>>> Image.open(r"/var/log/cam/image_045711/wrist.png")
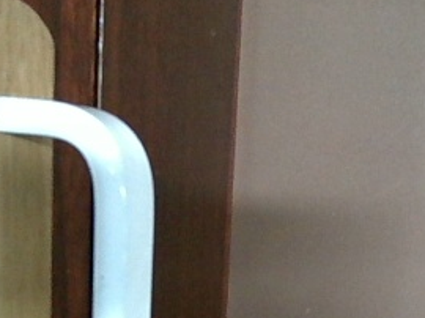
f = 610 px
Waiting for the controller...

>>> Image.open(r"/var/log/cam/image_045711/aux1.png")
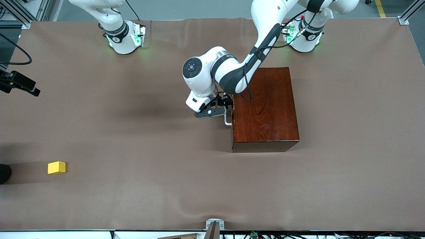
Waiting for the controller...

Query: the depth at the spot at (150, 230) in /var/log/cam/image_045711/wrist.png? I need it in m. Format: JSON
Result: {"estimate_m": 0.140}
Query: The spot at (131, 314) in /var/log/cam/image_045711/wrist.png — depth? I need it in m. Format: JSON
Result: {"estimate_m": 0.134}
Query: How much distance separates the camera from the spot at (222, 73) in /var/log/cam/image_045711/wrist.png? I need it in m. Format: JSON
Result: {"estimate_m": 0.269}
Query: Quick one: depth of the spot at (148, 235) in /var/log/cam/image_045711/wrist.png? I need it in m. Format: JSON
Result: {"estimate_m": 0.139}
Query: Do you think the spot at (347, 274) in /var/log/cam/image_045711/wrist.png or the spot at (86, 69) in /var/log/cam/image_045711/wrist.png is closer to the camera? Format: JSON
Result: {"estimate": "spot at (86, 69) in /var/log/cam/image_045711/wrist.png"}
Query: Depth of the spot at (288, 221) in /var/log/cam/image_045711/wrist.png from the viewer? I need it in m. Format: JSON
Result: {"estimate_m": 0.275}
